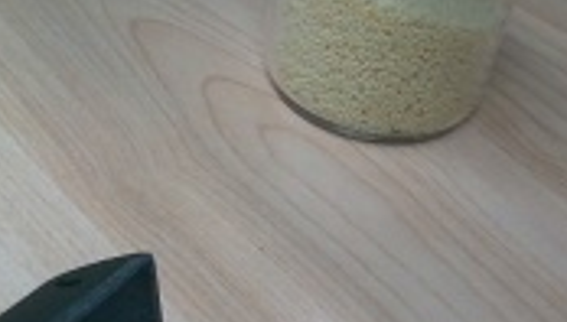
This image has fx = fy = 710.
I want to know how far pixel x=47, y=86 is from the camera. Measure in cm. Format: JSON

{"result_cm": 17.8}

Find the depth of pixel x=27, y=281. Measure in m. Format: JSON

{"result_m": 0.137}

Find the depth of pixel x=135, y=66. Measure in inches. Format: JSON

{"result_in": 7.3}

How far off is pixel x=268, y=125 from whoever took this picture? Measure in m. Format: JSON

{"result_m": 0.175}

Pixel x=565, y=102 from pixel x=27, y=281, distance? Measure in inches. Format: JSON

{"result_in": 5.6}

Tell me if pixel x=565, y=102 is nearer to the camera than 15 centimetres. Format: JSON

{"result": false}

